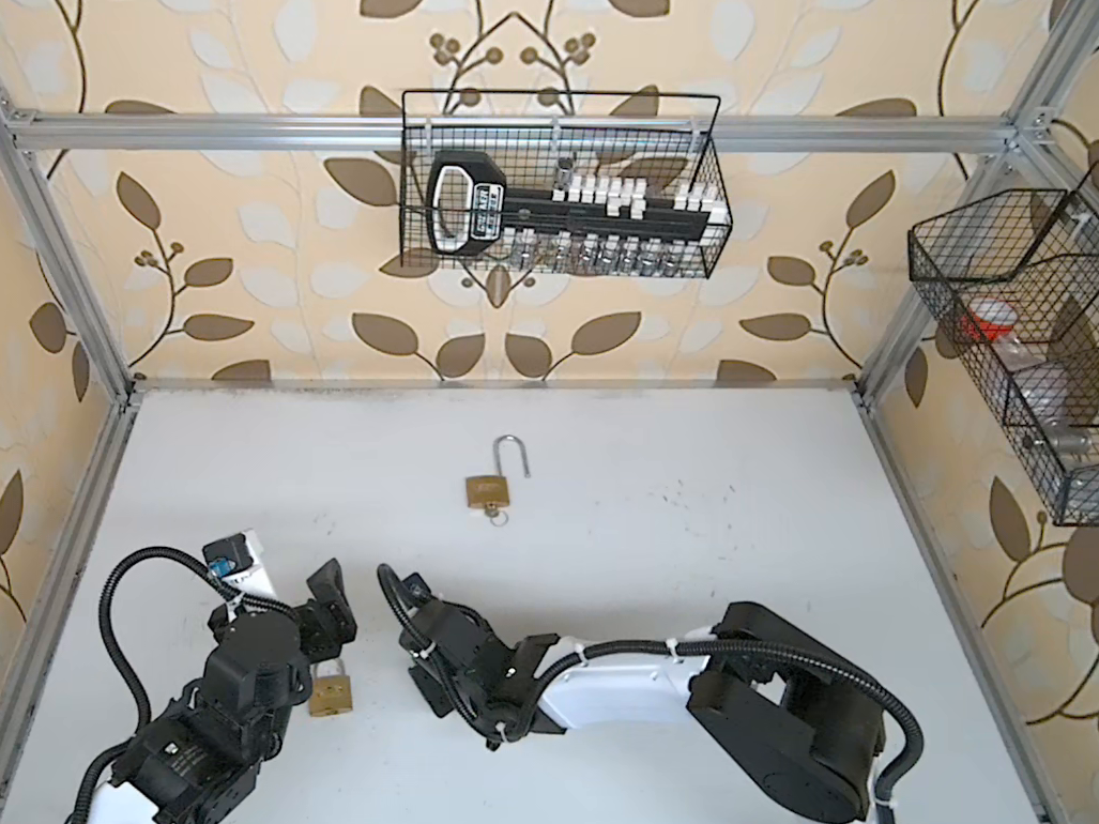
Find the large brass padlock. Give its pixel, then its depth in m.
(483, 488), 1.084 m
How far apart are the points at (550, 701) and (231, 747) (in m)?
0.25
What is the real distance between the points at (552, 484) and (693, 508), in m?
0.20
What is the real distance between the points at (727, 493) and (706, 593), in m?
0.17
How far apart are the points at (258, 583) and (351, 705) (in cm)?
28.1
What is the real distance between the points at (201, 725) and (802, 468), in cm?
88.7
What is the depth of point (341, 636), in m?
0.73
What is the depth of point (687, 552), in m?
1.04
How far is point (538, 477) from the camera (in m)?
1.11
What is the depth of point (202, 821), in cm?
55.9
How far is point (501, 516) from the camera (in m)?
1.07
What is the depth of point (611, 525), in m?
1.06
